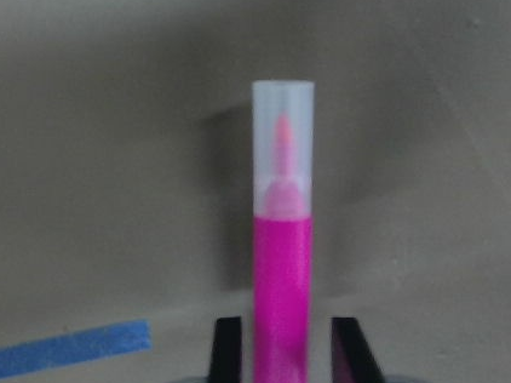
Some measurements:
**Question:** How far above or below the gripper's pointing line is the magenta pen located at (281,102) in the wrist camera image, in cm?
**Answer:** Roughly 7.1 centimetres up.

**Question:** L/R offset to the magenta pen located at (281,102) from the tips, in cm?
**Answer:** My estimate is 0.2 centimetres to the left.

